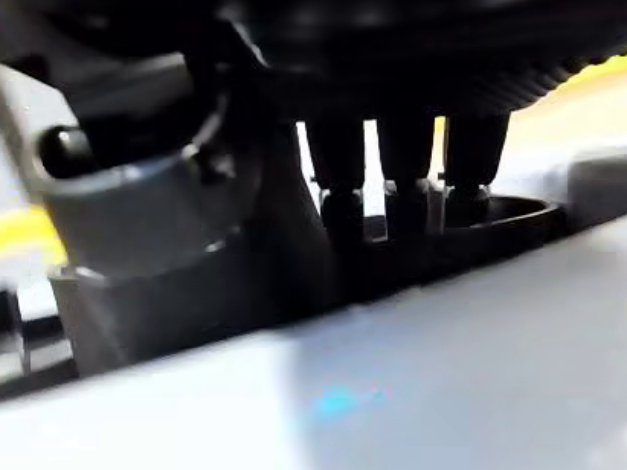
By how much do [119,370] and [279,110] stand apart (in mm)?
44

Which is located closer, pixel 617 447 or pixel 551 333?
pixel 617 447

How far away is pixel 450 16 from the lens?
2.24 inches

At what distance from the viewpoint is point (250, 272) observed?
0.07 metres

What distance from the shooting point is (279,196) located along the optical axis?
6.7 cm

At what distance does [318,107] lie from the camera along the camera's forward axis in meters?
0.07

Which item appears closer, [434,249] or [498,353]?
[498,353]

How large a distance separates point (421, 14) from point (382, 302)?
3.5 centimetres

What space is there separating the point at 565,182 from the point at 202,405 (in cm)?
9.7

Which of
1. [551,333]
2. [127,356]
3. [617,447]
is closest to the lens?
[617,447]

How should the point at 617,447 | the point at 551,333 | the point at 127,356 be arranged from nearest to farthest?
1. the point at 617,447
2. the point at 551,333
3. the point at 127,356

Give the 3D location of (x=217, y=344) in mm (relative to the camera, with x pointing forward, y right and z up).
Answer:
(66, -14, -15)

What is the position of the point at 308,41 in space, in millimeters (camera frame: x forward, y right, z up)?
(58, 0, 23)

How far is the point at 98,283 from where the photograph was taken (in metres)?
0.06

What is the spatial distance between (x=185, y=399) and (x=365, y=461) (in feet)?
0.07

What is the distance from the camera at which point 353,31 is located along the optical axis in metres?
0.06

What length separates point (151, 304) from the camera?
64 millimetres

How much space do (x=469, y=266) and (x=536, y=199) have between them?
38mm

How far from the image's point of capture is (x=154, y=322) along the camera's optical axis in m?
0.07

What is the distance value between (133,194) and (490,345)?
44 mm

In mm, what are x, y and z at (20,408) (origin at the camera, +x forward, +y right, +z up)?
(56, -34, -20)

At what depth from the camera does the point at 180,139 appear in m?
0.06
